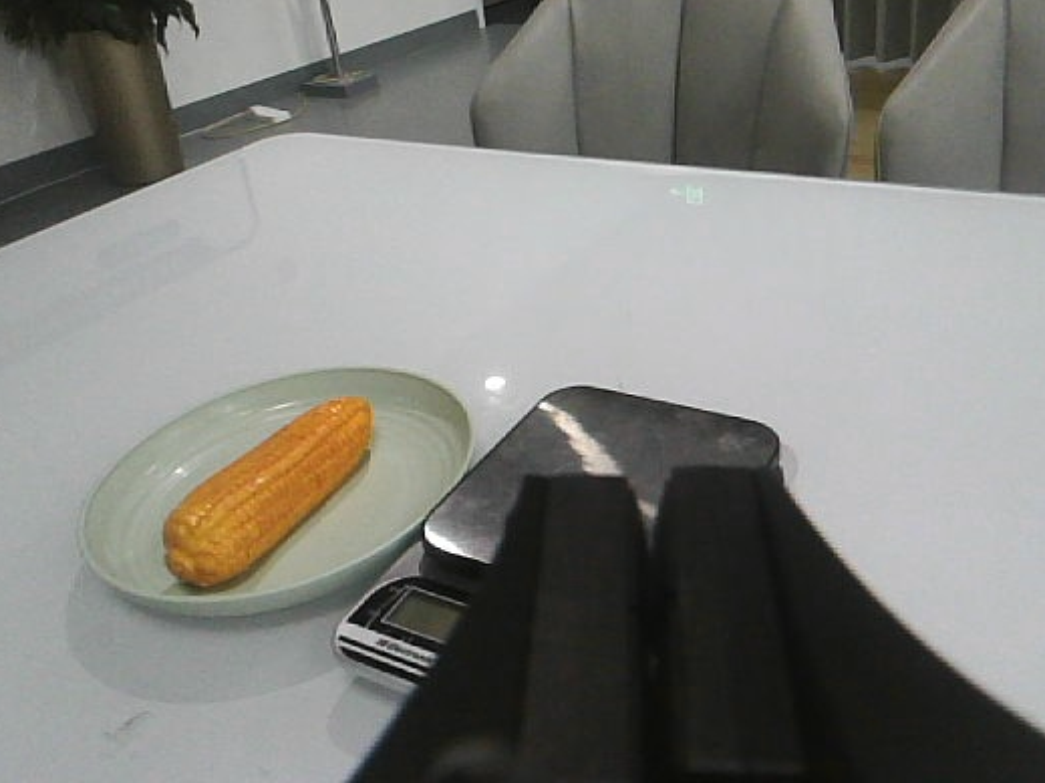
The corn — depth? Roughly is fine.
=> 48 cm
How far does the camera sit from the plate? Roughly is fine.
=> 56 cm
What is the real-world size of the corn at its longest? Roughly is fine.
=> 13 cm
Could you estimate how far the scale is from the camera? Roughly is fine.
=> 52 cm
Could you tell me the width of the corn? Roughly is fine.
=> 4 cm
